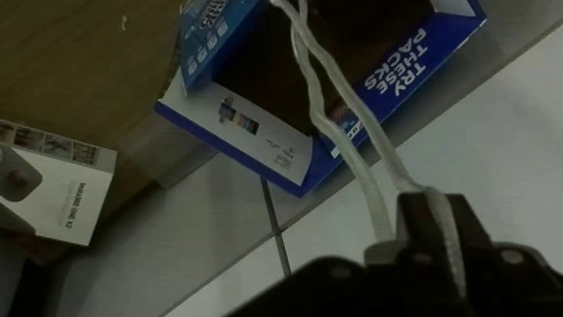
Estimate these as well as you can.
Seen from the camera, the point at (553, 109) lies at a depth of 44.7 centimetres.
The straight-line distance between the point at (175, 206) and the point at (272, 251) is 23.8 centimetres.
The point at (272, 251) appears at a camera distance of 56.1 centimetres.
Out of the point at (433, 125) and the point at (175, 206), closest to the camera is the point at (433, 125).
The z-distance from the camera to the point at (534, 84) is 48.0 centimetres.
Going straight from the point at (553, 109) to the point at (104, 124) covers 52.7 centimetres.
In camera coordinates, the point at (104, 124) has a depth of 74.5 centimetres.
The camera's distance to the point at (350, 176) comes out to 56.4 centimetres.
